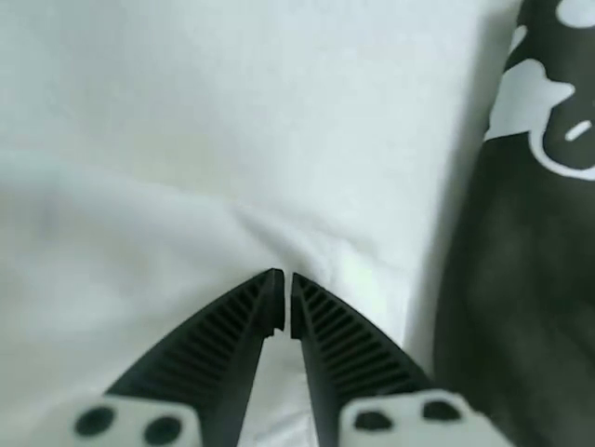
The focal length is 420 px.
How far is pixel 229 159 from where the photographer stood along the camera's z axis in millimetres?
133

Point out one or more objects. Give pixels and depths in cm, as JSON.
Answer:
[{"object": "folded dark shirt", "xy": [530, 251], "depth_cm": 12.1}, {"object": "white shirt", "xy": [121, 241], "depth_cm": 13.4}]

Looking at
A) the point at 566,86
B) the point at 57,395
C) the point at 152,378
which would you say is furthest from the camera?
the point at 57,395

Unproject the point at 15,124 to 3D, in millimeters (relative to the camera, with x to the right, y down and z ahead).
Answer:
(-89, -30, 128)

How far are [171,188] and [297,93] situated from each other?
0.050m

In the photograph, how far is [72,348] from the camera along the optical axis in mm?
137

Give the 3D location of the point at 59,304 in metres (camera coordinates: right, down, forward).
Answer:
(-0.080, 0.026, 0.135)

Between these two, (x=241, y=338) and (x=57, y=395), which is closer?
(x=241, y=338)

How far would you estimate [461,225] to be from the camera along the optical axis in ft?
0.436

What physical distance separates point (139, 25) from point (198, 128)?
0.034 m

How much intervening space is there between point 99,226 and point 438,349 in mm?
115

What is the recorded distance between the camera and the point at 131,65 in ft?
0.420

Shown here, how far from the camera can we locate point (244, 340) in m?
0.101

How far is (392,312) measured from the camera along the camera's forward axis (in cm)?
14.2

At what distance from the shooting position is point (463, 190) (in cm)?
13.8

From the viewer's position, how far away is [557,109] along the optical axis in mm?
116

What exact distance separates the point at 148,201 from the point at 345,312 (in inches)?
2.79

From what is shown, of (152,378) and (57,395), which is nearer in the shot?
(152,378)
